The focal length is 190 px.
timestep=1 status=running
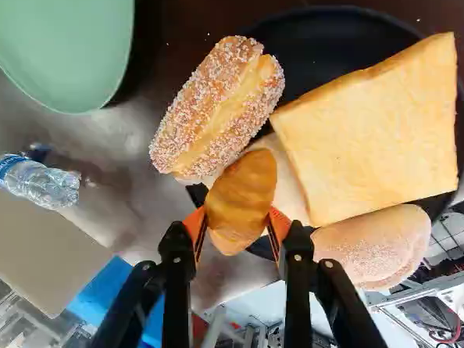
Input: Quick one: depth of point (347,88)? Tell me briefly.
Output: Roughly 12.2 cm.
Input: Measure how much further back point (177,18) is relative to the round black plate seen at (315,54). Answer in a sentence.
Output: That's about 2.5 cm.
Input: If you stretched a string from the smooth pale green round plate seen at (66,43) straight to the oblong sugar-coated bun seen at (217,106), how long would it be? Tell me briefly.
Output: Best guess: 20.9 cm.
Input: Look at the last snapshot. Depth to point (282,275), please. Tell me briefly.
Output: Approximately 13.3 cm.
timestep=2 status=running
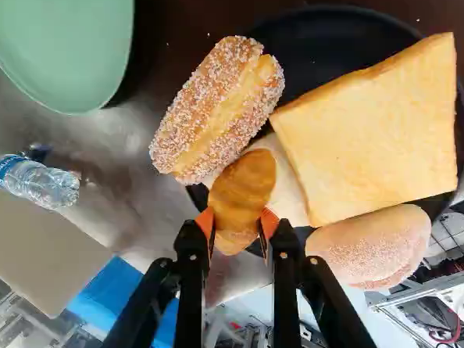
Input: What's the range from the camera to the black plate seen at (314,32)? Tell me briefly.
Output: About 13.6 cm from the camera.
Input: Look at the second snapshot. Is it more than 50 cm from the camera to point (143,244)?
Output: nope
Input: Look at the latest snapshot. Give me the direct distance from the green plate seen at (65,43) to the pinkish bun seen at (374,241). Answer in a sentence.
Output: It's about 35.7 cm.
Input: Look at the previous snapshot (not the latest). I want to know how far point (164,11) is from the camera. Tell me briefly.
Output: 17.0 cm or so.
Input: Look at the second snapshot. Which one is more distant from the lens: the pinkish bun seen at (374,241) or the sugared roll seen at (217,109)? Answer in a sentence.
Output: The pinkish bun is deeper.
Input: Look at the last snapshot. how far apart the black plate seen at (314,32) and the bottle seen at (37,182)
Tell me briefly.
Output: roughly 40.0 cm
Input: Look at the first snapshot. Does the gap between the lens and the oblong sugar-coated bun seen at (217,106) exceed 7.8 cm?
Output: yep
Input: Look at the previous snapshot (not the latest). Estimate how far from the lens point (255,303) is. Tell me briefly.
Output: Roughly 169.1 cm from the viewpoint.
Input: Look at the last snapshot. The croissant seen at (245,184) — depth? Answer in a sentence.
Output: I'd estimate 15.1 cm.
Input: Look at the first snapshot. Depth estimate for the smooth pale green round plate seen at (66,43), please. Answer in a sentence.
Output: It's about 20.6 cm away.
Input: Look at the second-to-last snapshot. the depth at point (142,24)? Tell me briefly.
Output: 18.0 cm.
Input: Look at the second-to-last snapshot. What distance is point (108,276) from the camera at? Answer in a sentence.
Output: It's roughly 167.6 cm from the lens.
